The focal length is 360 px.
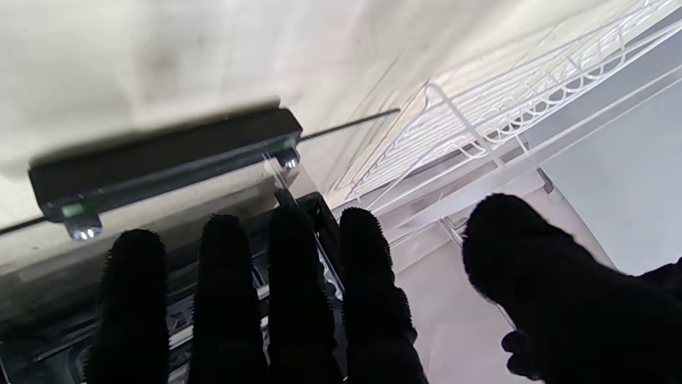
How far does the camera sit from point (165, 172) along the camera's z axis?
0.15 m

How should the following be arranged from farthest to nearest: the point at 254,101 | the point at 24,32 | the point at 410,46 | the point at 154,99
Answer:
the point at 410,46 > the point at 254,101 > the point at 154,99 > the point at 24,32

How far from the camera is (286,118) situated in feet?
0.62

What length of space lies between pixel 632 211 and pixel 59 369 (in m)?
1.11

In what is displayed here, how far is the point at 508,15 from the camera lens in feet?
0.87

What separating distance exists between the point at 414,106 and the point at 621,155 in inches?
31.96

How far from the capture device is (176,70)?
0.14 m

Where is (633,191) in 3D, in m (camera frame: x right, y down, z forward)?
(0.702, -0.002, 0.883)

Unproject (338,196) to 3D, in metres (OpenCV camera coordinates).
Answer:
(-0.004, 0.007, 0.533)

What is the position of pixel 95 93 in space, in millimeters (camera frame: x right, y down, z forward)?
(-86, -34, 124)

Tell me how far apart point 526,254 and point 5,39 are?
134 mm

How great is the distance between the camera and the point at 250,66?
0.16 meters

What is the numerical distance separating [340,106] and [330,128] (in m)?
0.03

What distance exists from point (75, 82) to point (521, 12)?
0.28 meters

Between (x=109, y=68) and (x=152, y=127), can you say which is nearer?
(x=109, y=68)

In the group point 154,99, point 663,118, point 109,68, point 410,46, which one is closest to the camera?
point 109,68

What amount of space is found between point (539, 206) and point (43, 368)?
0.93 m

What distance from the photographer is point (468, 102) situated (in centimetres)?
41.8

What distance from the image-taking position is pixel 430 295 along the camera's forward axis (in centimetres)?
70.5

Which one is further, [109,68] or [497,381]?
[497,381]

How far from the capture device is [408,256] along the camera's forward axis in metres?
0.73

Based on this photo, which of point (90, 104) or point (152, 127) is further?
point (152, 127)

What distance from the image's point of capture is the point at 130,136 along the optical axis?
15.6 cm
